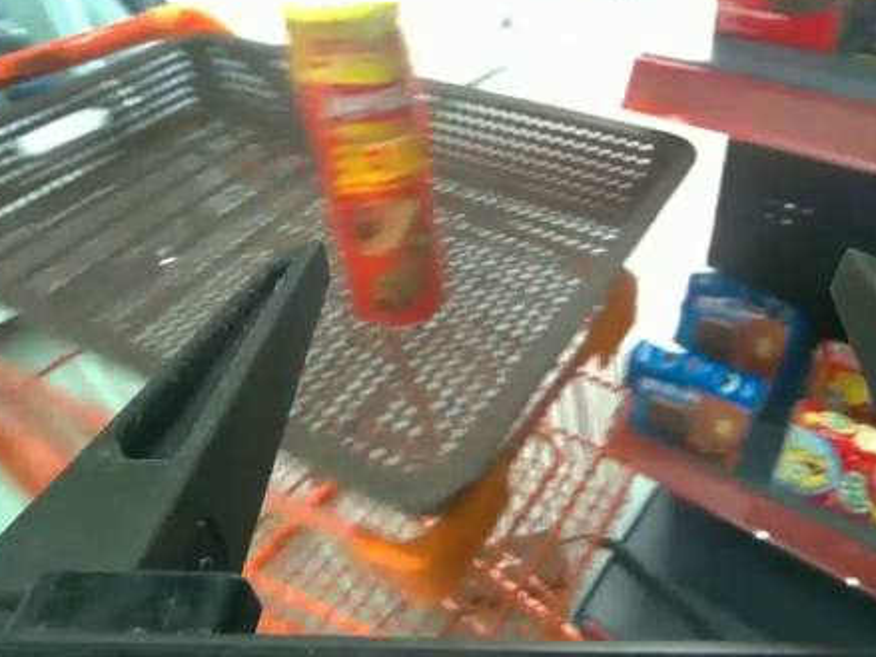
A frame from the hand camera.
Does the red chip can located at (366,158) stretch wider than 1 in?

Yes.

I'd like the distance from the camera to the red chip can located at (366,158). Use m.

0.349

